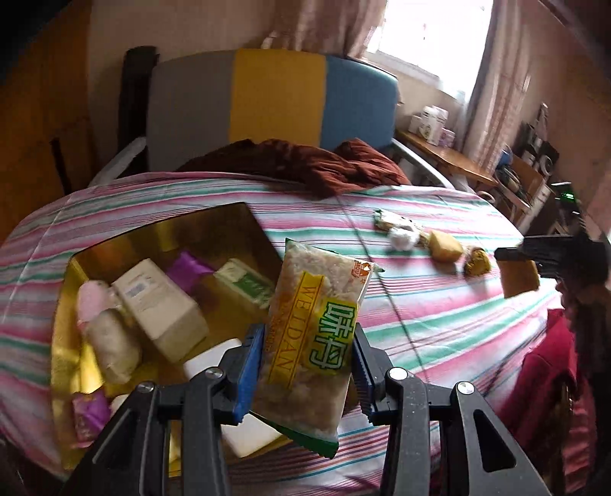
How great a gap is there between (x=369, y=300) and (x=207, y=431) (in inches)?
10.24

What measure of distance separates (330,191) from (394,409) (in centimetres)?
40.2

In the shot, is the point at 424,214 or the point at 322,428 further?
the point at 424,214

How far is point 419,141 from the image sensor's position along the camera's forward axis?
105.7 centimetres

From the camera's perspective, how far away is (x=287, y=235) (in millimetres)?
350

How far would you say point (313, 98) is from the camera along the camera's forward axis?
78.9 cm

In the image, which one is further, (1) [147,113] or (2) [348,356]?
(1) [147,113]

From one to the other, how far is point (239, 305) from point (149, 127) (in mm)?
966

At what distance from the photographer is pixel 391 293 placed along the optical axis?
11.82 inches

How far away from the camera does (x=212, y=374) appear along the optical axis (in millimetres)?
73

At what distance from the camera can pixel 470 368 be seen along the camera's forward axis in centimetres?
22.8

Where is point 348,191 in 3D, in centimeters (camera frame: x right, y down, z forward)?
(8.7, -15.0, 43.8)

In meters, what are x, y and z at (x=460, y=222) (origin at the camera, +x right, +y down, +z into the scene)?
(0.412, -0.119, 0.508)

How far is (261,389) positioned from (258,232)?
215mm

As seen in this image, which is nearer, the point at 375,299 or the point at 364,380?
the point at 364,380

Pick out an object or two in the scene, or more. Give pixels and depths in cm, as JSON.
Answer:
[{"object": "tray", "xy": [228, 225], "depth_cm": 31.3}, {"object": "snack packet", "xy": [313, 343], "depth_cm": 10.3}]

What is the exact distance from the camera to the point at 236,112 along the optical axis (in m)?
0.764

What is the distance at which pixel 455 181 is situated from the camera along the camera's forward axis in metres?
1.028
